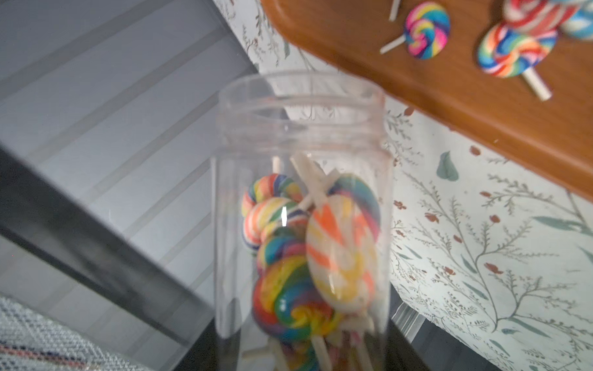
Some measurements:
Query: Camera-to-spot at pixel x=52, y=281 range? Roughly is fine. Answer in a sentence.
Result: Relative to the camera, the spot at pixel x=52, y=281 sits at a depth of 25 centimetres.
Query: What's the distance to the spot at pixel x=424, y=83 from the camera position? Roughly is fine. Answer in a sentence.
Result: From the viewpoint of this photo, the spot at pixel x=424, y=83 is 14 centimetres away.
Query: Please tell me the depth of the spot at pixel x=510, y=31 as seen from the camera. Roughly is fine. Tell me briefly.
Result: The depth of the spot at pixel x=510, y=31 is 10 centimetres.
